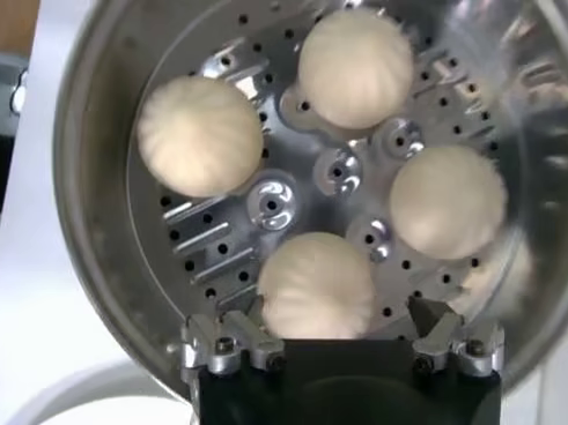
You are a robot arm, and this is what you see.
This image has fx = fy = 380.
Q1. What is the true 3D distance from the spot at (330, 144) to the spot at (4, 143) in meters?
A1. 0.874 meters

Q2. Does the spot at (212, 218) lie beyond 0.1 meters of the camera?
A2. yes

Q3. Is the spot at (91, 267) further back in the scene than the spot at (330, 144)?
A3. no

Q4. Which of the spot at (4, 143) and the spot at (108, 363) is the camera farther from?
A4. the spot at (4, 143)

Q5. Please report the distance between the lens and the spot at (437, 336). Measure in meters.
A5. 0.154 meters

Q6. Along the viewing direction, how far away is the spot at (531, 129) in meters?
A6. 0.237 meters

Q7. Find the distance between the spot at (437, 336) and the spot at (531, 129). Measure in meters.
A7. 0.169 meters

